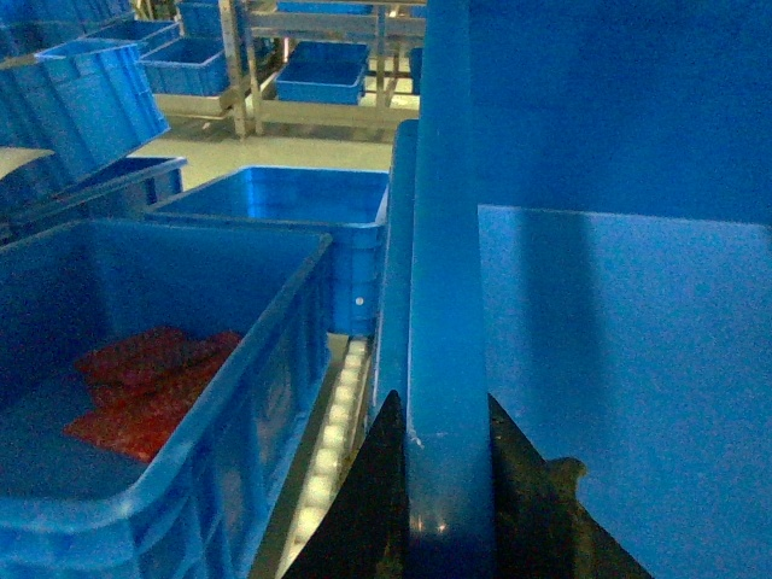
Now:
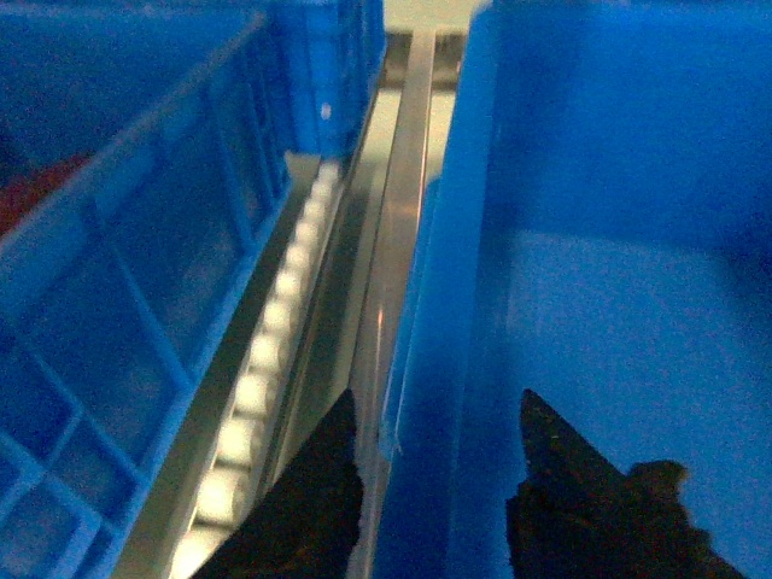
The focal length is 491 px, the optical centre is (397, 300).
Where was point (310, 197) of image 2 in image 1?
[344, 366]
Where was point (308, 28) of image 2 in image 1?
[354, 244]
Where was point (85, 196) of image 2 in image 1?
[246, 355]
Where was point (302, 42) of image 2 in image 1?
[348, 253]
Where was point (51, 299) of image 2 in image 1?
[224, 423]
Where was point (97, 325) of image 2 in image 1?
[234, 447]
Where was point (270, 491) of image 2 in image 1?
on the gripper
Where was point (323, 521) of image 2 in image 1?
on the gripper
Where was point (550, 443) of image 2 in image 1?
on the gripper
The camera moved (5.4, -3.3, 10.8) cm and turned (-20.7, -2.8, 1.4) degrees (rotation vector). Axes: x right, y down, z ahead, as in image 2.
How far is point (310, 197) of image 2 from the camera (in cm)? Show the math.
In image 1: (344, 366)
Lens distortion: small
With the camera's turn undone = (344, 366) rotated by (20.7, 2.8, -1.4) degrees = (367, 187)
Parallax in x = 367 - 310 = 57 px
Pixels from centre = 367 - 397 = -30 px
Depth = (focal length * move right - pixels from centre * move ahead) / parallax = (491 * 5.4 - (-30) * 10.8) / 57 = (2651.4 - (-324)) / 57 = 2975.4 / 57 = 52.2 cm
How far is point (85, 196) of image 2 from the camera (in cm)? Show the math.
In image 1: (246, 355)
Lens distortion: small
With the camera's turn undone = (246, 355) rotated by (20.7, 2.8, -1.4) degrees = (268, 179)
Parallax in x = 268 - 85 = 183 px
Pixels from centre = 268 - 397 = -129 px
Depth = (focal length * move right - pixels from centre * move ahead) / parallax = (491 * 5.4 - (-129) * 10.8) / 183 = (2651.4 - (-1393.2)) / 183 = 4044.6 / 183 = 22.1 cm
